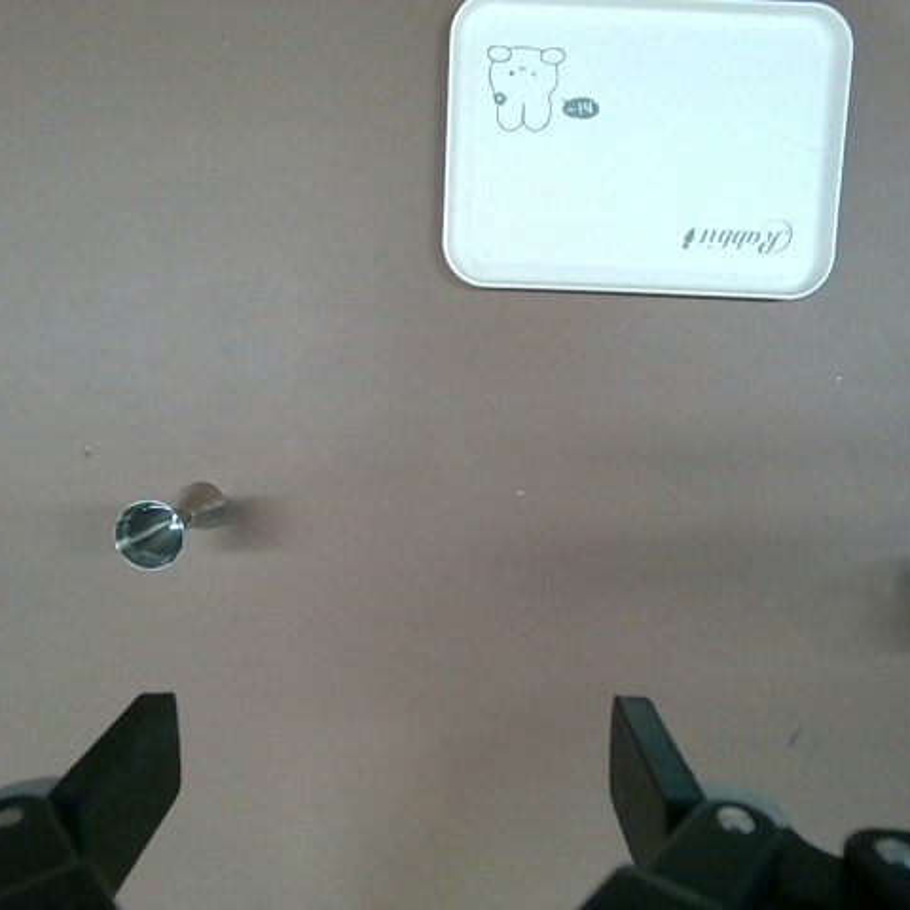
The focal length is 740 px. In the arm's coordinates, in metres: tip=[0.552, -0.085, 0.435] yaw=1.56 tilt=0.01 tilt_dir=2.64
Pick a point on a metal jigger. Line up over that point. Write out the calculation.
Metal jigger: pixel (150, 531)
Where the gripper would land: (425, 497)
Offset right in the picture ~ -0.183 m
Offset up in the picture ~ -0.005 m
Picture right, in the arm's axes = (cos(yaw), sin(yaw)) = (cos(1.56), sin(1.56)) = (0.011, 1.000)
Picture up, in the arm's axes = (-sin(yaw), cos(yaw)) = (-1.000, 0.011)
Move = offset right * picture right + offset up * picture up = -0.183 * (0.011, 1.000) + (-0.005) * (-1.000, 0.011) = (0.003, -0.183) m
Goal = tip + move = (0.552, -0.085) + (0.003, -0.183) = (0.555, -0.268) m
Distance to move = sqrt(0.003**2 + (-0.183)**2) = 0.183 m
Lined up to begin with (within 0.02 m)? 0.183 >= 0.02, so no
